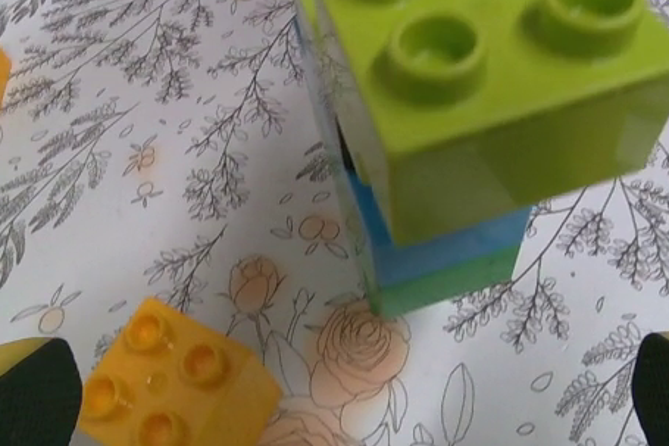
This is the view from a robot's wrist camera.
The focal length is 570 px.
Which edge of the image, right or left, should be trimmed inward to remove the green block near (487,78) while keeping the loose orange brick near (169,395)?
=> Right
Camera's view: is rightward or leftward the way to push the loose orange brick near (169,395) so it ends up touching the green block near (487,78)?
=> Rightward
